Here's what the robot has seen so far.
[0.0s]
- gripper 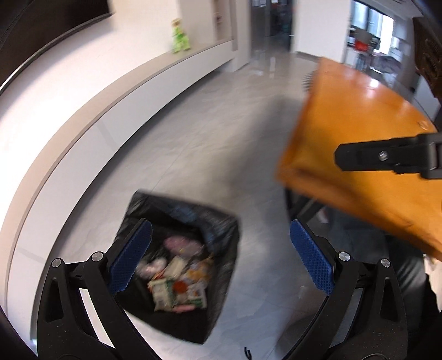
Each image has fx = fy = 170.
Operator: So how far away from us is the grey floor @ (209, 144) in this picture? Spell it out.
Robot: Eighty-seven centimetres.
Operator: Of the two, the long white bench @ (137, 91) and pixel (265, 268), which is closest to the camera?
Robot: Pixel (265, 268).
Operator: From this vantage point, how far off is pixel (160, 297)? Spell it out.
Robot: Forty-one centimetres.
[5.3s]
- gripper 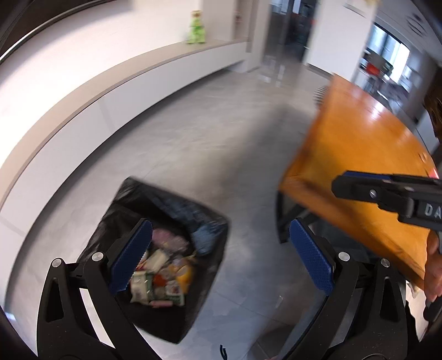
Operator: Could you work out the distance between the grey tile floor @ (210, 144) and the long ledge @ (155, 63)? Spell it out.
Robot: Fifty centimetres.
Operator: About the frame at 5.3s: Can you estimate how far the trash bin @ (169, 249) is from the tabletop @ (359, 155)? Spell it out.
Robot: Fifty-seven centimetres.
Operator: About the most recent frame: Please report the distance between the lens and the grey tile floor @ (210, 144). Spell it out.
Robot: Eighty-four centimetres.
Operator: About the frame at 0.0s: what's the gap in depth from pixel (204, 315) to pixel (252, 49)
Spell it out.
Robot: One hundred sixty-eight centimetres.
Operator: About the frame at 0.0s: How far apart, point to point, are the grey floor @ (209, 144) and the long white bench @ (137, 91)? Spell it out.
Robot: Forty-five centimetres.
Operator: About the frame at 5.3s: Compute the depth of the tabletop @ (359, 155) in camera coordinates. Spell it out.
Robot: Twenty-three centimetres.
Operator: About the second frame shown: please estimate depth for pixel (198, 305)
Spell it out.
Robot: Twenty-eight centimetres.
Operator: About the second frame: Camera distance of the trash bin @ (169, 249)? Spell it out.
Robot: Fifty-one centimetres.
